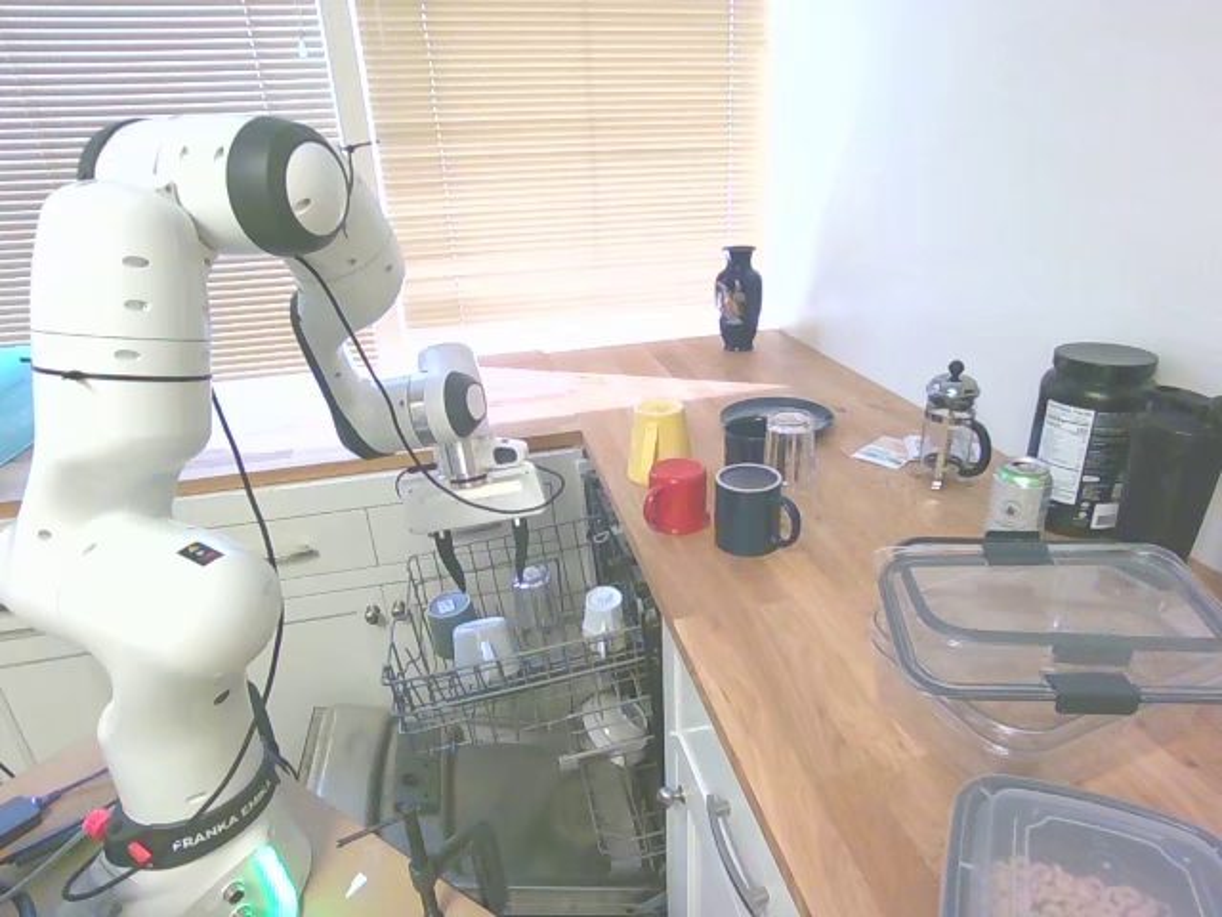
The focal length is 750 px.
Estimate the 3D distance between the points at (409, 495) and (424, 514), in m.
0.034
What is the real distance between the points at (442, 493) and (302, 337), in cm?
31.5
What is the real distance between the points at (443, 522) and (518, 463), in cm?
13.8
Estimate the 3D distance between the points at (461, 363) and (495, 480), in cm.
17.1
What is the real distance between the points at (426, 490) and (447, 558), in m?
0.105
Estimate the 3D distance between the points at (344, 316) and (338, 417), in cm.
18.7
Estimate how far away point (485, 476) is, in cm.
104.5
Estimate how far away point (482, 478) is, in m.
1.040
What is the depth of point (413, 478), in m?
1.057
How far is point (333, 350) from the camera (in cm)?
82.9
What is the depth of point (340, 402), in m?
0.896
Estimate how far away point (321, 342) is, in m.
0.810
